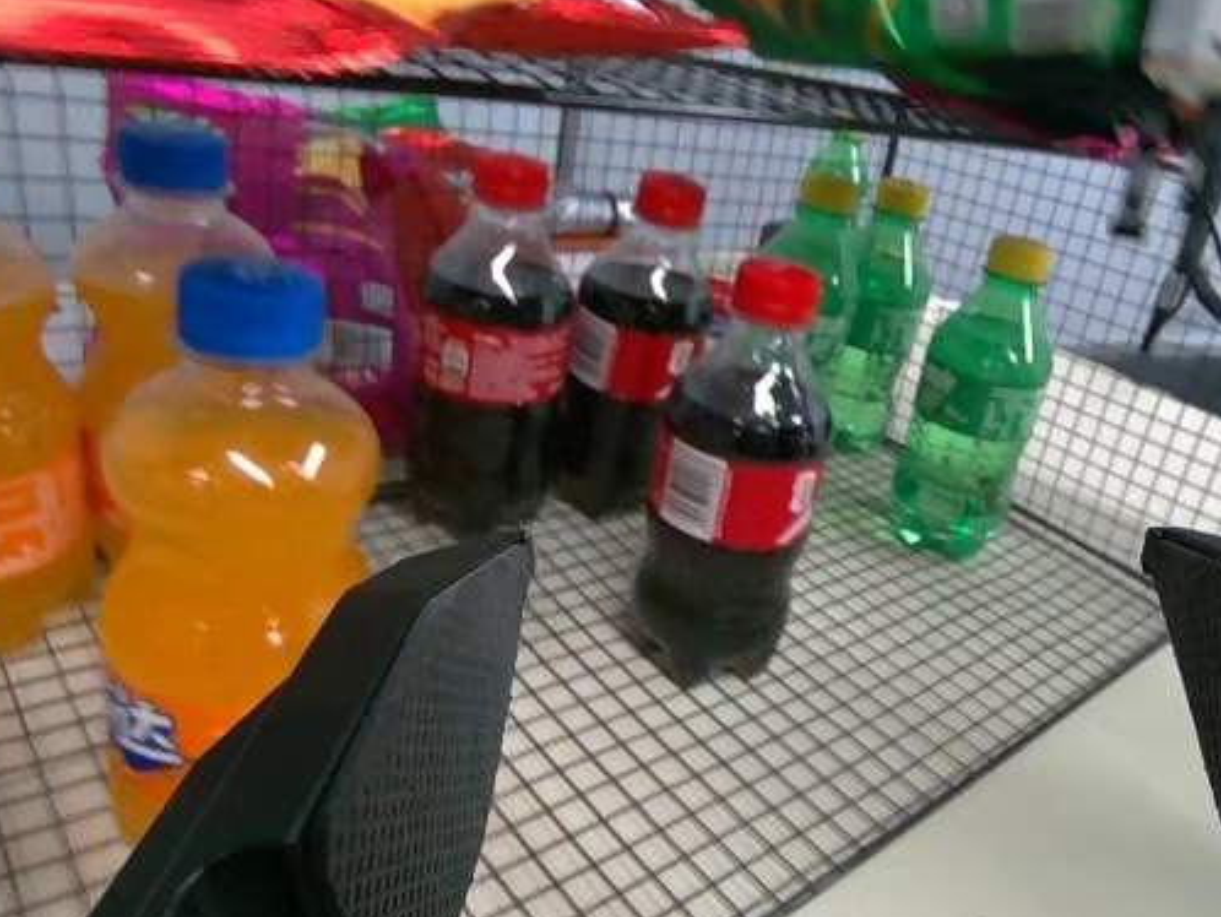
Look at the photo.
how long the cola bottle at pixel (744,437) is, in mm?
Roughly 156 mm

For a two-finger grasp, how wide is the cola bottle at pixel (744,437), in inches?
Roughly 2.3 in

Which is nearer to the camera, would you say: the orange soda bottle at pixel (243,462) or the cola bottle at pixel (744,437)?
The orange soda bottle

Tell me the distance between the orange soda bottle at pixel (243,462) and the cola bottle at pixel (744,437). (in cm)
Roughly 15.6 cm

